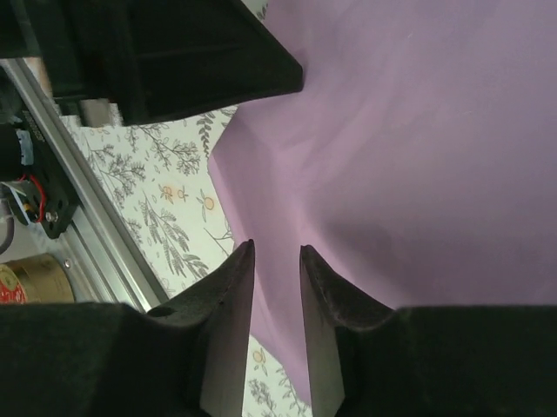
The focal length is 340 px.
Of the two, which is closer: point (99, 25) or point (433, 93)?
point (99, 25)

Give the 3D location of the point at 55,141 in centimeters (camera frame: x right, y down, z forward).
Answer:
(-22.2, -6.5, 33.4)

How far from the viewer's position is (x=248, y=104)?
19.5cm

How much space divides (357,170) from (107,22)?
0.116 metres

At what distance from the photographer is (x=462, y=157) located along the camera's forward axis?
0.142m

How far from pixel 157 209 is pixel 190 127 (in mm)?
73

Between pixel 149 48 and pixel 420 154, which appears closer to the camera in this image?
pixel 149 48

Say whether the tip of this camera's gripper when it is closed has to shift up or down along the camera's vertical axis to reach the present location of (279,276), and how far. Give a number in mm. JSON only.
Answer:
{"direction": "down", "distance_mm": 21}

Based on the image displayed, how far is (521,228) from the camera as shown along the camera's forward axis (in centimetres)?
13.4

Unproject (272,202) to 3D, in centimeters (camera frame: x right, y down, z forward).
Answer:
(-0.4, -0.2, 19.7)

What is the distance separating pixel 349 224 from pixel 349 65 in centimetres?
7.5

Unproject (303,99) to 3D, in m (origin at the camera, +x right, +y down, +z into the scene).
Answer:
(0.012, -0.055, 0.176)

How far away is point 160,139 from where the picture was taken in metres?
0.245

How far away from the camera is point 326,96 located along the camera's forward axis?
0.164 m

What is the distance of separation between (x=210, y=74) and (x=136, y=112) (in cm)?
3.5

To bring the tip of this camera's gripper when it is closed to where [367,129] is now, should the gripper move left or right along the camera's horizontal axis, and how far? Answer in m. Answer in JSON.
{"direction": "right", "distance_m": 0.043}

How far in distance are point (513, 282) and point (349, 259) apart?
0.071m

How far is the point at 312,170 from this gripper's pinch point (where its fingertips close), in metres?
0.051

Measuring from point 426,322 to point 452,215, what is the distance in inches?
5.09

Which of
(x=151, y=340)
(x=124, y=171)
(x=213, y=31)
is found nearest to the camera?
(x=151, y=340)

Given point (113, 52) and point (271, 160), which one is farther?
point (271, 160)

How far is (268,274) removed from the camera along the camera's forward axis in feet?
0.659

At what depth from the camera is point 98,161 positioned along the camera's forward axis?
0.295 meters

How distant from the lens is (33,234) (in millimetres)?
391

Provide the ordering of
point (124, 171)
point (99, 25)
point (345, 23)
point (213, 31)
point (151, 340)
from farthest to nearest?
point (124, 171) → point (345, 23) → point (213, 31) → point (99, 25) → point (151, 340)

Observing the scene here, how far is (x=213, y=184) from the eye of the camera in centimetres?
21.8

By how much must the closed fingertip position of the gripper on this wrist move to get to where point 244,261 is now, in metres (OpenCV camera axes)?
(-0.011, 0.000, -0.031)
